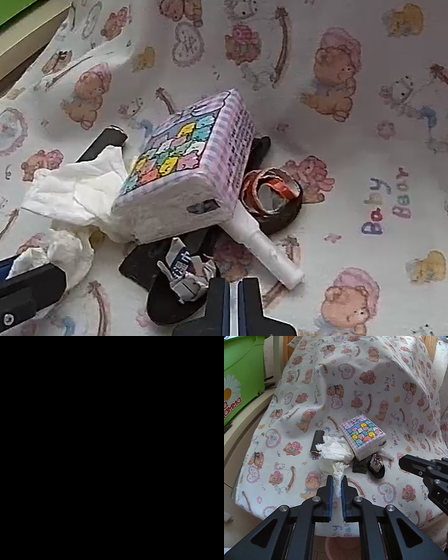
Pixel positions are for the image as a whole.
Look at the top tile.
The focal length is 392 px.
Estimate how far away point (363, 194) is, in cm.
18.8
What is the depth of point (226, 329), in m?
0.10
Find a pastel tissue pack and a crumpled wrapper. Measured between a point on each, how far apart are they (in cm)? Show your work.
Pastel tissue pack: at (186, 159), depth ≈ 15.4 cm
Crumpled wrapper: at (183, 267), depth ≈ 16.4 cm
Difference in the image plane ≈ 4.5 cm
Depth difference = 16.4 − 15.4 = 1.0 cm
Straight-line distance = √(difference in the image plane² + depth difference²) = √(4.5² + 1.0²) = 4.6 cm
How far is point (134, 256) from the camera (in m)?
0.18
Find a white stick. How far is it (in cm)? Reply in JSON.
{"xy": [265, 246], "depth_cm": 16.7}
